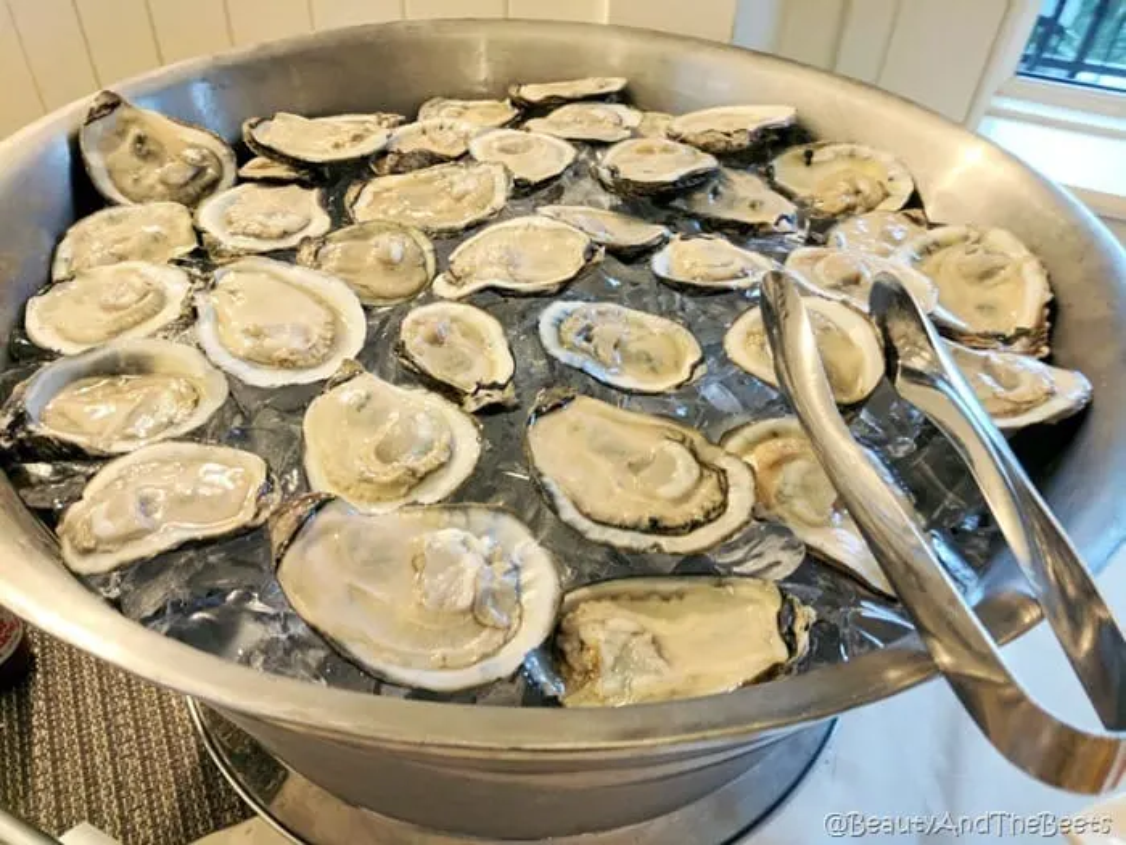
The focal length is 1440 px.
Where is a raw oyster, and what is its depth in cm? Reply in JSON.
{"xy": [423, 593], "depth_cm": 44.0}
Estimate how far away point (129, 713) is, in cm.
55.5
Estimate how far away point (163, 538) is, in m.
0.452
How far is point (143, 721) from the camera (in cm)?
55.3
